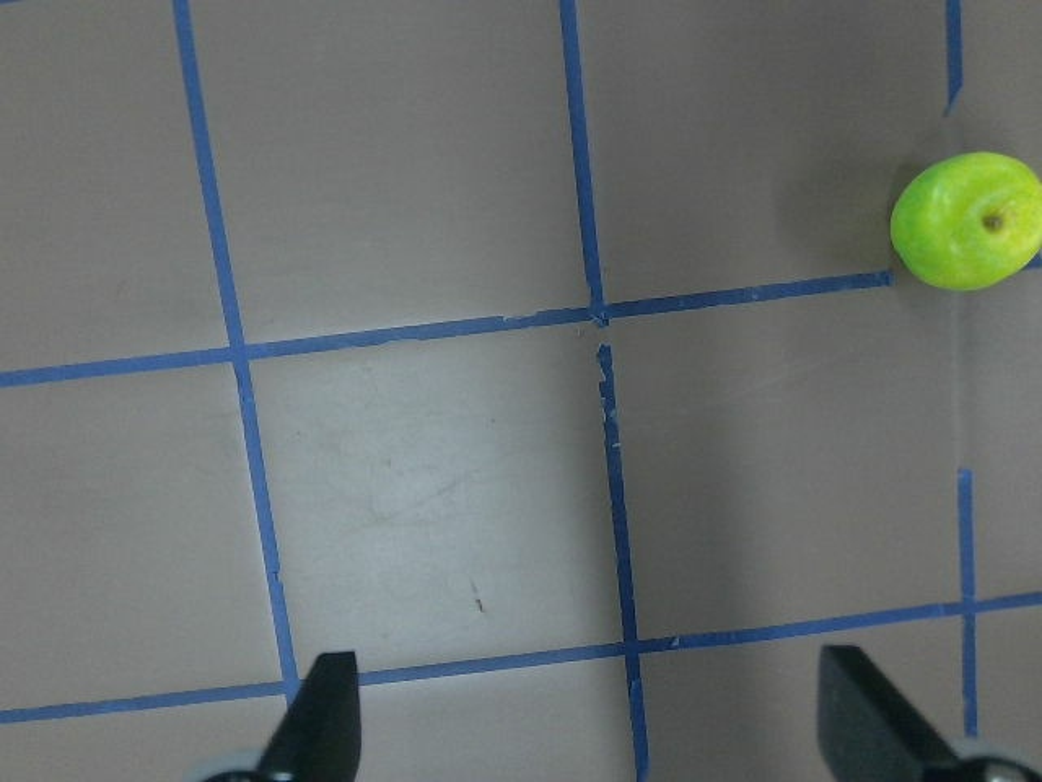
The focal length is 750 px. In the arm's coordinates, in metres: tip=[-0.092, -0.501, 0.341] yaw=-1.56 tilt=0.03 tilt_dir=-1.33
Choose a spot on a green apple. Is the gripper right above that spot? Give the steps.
Green apple: pixel (967, 215)
Spot straight below the gripper: (532, 425)
Gap right in the picture ≈ 0.249 m
Gap up in the picture ≈ 0.125 m
Picture right, in the arm's axes = (cos(yaw), sin(yaw)) = (cos(-1.56), sin(-1.56)) = (0.011, -1.000)
Picture up, in the arm's axes = (-sin(yaw), cos(yaw)) = (1.000, 0.011)
Move = gap right × picture right + gap up × picture up = 0.249 × (0.011, -1.000) + 0.125 × (1.000, 0.011) = (0.128, -0.248) m
New position = tip + move = (-0.092, -0.501) + (0.128, -0.248) = (0.036, -0.749) m
Distance to move = √(0.128² + (-0.248)²) = 0.279 m
Lined up (within 0.02 m)? 0.279 ≥ 0.02, so no
